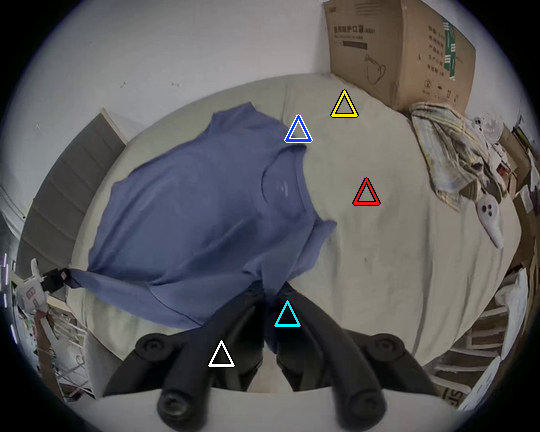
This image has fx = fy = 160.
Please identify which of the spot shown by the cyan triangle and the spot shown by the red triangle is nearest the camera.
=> The spot shown by the cyan triangle
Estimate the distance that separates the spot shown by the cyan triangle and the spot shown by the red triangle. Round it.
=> Roughly 9 inches
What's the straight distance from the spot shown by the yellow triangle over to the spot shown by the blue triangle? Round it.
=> Roughly 9 inches
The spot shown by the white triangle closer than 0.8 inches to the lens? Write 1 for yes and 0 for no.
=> 0
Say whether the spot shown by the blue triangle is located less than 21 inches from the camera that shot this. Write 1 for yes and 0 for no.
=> 1
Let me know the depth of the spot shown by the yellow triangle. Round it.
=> Roughly 15 inches
